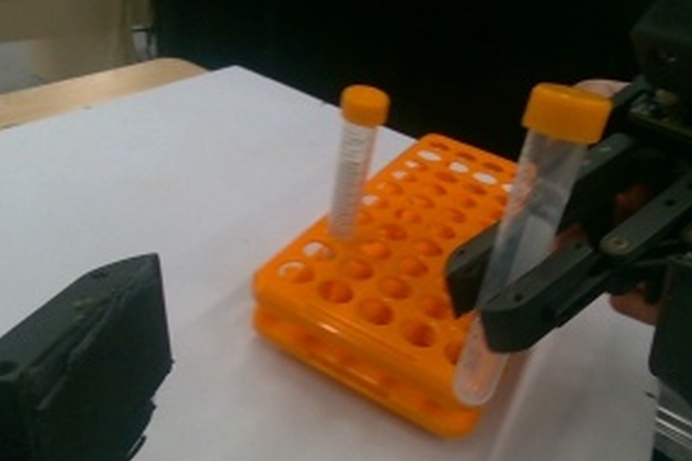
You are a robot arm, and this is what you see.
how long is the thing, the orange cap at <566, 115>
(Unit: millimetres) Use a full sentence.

In real life, the orange cap at <566, 115> is about 19 mm long.

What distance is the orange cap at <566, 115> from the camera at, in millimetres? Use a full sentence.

The camera sees the orange cap at <566, 115> at a depth of 135 mm.

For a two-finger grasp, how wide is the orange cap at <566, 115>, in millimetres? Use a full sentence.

The width of the orange cap at <566, 115> is 13 mm.

